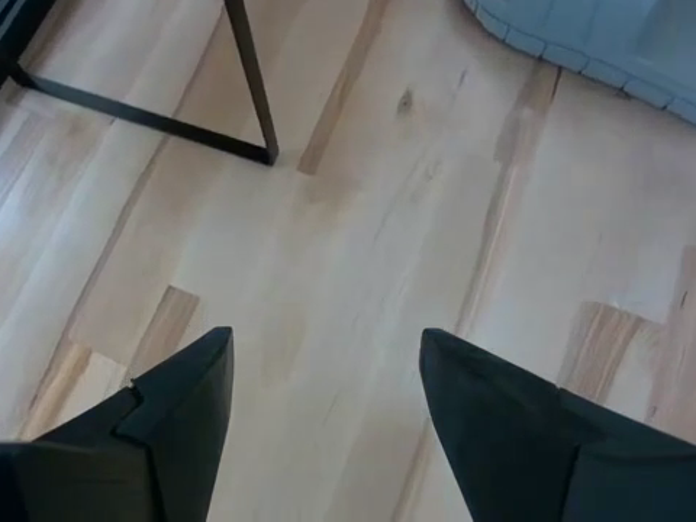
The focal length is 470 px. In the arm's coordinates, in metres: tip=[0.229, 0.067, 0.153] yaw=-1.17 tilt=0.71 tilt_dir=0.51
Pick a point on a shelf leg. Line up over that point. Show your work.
Shelf leg: pixel (250, 80)
Where the gripper would land: (331, 399)
Offset right in the image ≈ -0.033 m
Offset up in the image ≈ 0.140 m
Image right, in the arm's axes = (cos(yaw), sin(yaw)) = (cos(-1.17), sin(-1.17)) = (0.390, -0.921)
Image up, in the arm's axes = (-sin(yaw), cos(yaw)) = (0.921, 0.390)
Move = offset right × image right + offset up × image up = -0.033 × (0.390, -0.921) + 0.140 × (0.921, 0.390) = (0.116, 0.085) m
New position = tip + move = (0.229, 0.067) + (0.116, 0.085) = (0.345, 0.152) m
Distance to move = √(0.116² + 0.085²) = 0.144 m
Already lined up (within 0.02 m)? 0.144 ≥ 0.02, so no
